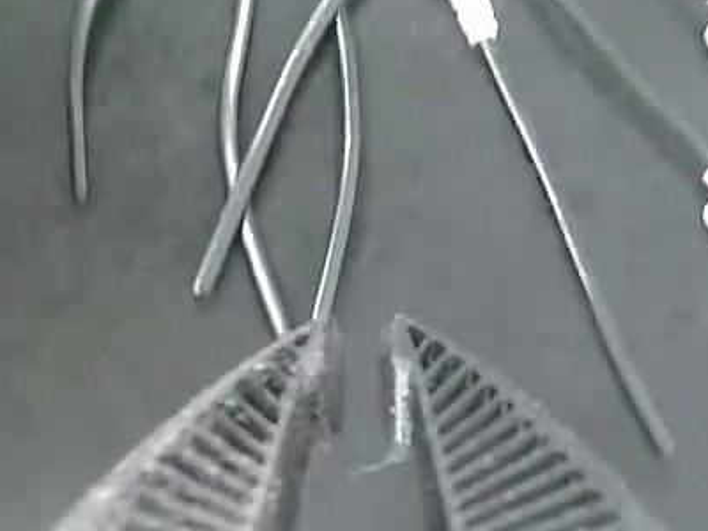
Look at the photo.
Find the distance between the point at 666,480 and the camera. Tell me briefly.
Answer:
That's 22.2 cm.
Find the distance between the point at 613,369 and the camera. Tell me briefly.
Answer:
That's 22.6 cm.
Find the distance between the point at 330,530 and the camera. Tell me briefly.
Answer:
That's 19.9 cm.
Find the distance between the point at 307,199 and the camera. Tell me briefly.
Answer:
That's 21.5 cm.
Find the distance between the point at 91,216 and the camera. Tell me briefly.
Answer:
That's 20.2 cm.
